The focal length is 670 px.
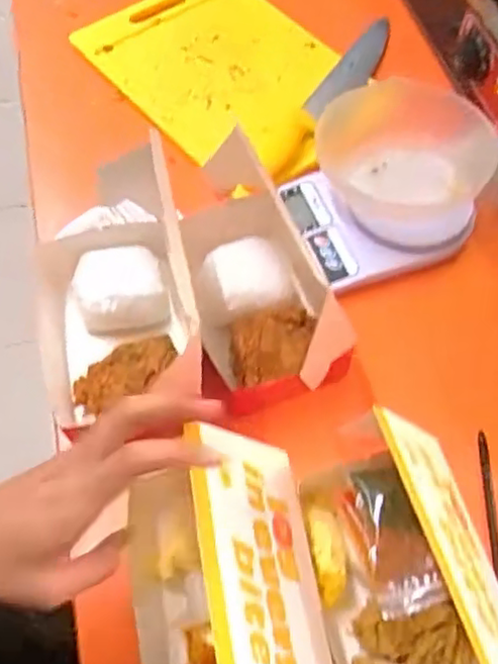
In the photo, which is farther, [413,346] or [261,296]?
[413,346]

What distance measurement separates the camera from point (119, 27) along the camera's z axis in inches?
33.91

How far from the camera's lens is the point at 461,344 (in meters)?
0.775

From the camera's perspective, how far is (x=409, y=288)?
77.9cm

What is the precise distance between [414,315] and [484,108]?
0.798 feet

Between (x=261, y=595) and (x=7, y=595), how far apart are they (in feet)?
0.468

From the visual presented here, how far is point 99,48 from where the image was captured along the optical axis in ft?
2.747

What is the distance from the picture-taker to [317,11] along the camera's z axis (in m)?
1.075

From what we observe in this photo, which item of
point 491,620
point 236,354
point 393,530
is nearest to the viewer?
point 491,620

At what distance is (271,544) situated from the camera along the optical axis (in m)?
0.442

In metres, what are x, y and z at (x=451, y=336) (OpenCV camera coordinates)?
(0.233, 0.004, 0.776)

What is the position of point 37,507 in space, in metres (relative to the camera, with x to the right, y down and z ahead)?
(-0.111, 0.092, 0.364)

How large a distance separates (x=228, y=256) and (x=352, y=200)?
0.468 feet

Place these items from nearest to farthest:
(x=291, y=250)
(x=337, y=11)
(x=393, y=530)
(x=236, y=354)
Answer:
(x=393, y=530), (x=236, y=354), (x=291, y=250), (x=337, y=11)

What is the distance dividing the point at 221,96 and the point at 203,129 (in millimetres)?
56

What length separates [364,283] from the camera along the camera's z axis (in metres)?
0.655

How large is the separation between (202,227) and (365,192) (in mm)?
168

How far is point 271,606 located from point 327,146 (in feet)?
1.623

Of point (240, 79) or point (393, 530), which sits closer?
point (393, 530)

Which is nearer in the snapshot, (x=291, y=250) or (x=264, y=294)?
(x=264, y=294)

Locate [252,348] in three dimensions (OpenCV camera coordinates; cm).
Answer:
(0.3, 1.4, 58.5)

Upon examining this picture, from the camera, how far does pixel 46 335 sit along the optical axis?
677mm

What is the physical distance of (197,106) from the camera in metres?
0.788
